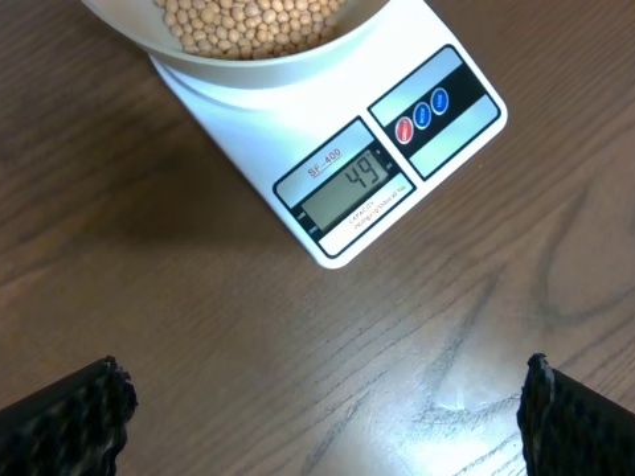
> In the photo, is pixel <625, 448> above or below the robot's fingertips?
Below.
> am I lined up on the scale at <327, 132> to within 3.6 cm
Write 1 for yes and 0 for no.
1
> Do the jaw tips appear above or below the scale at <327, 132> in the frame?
Below.
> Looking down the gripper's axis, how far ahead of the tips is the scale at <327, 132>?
18.1 cm.
